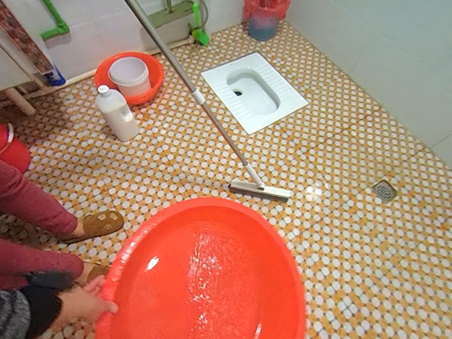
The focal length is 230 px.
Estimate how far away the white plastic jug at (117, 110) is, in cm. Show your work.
Edge pixels: (100, 85), (132, 138)
True size ≈ 27.4 cm
Apparent size = √((132 - 100)² + (138 - 85)²) = 62 px
Distance from the camera = focal length × true size / apparent size = 230 × 27.4 / 62 = 101.6 cm
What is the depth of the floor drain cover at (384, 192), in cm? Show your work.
Edge pixels: (377, 182), (391, 200)
True size ≈ 10.7 cm
Apparent size = √((391 - 377)² + (200 - 182)²) = 23 px
Distance from the camera = focal length × true size / apparent size = 230 × 10.7 / 23 = 107.0 cm
